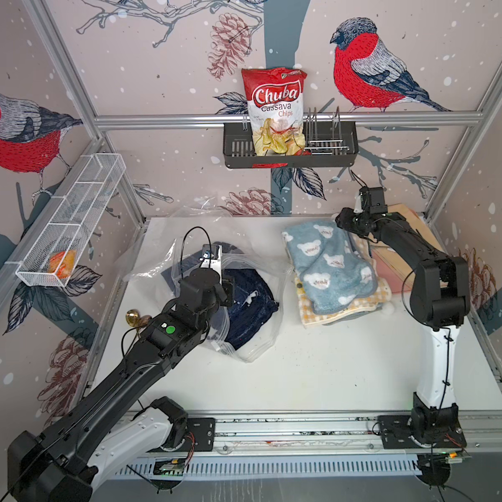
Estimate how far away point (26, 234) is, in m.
0.697
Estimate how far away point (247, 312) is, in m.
0.939
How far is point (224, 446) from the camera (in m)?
0.732
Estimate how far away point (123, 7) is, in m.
0.750
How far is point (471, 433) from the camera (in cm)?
75.7
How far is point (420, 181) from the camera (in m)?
1.195
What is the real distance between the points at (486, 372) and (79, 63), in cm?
140.6
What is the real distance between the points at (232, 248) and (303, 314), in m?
0.384
